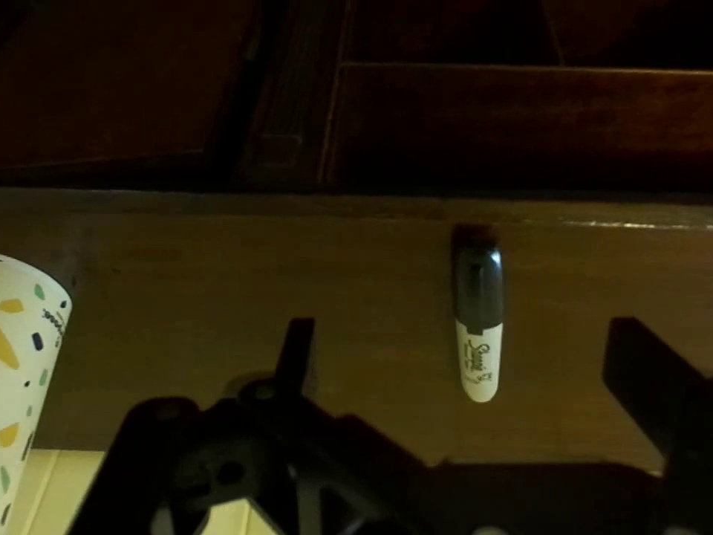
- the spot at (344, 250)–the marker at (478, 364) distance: 9.8 centimeters
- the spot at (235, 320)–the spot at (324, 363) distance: 6.2 centimeters
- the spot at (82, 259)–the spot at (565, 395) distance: 27.8 centimeters
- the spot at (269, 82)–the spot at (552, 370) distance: 22.3 centimeters
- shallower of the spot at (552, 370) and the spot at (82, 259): the spot at (82, 259)
